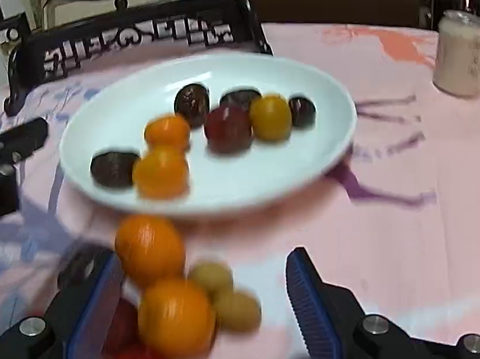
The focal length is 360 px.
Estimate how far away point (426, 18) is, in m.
0.902
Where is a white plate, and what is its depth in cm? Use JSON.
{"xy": [261, 175], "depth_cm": 26.7}
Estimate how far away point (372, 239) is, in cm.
20.7
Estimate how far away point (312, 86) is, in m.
0.336
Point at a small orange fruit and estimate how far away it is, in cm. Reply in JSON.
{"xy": [174, 314], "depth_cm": 15.3}
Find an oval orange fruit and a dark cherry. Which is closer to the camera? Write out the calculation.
Oval orange fruit: pixel (160, 175), depth ≈ 23.6 cm
Dark cherry: pixel (228, 133), depth ≈ 27.6 cm
Compare the depths: 23.6 < 27.6
Closer: oval orange fruit
